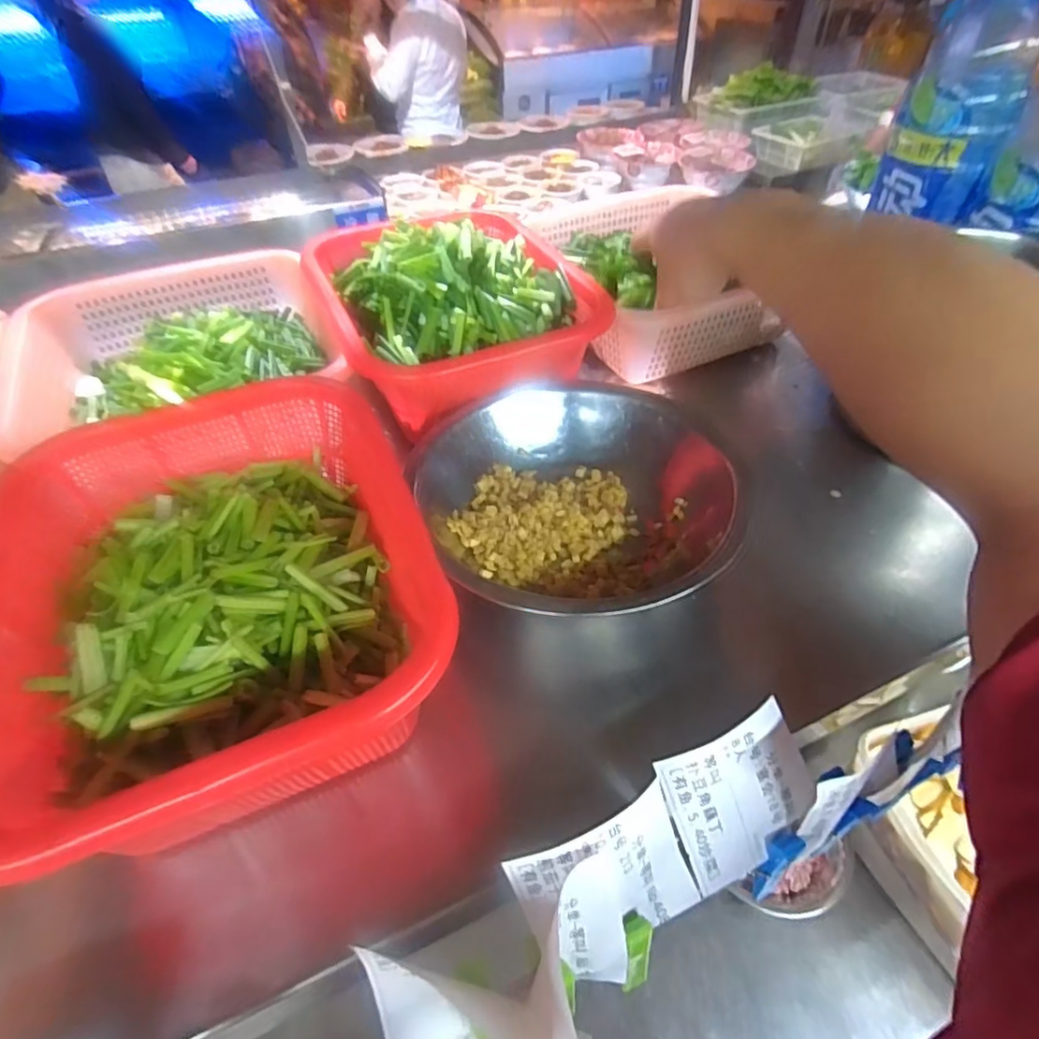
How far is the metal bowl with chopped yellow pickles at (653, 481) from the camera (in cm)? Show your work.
Endpoints: (413, 493), (739, 493)
Physical size ≈ 19.1 cm
Apparent size = 739 - 413 = 326 px
Focal length ≈ 590 px
Depth = focal length × physical size / apparent size = 590 × 19.1 / 326 = 34.6 cm
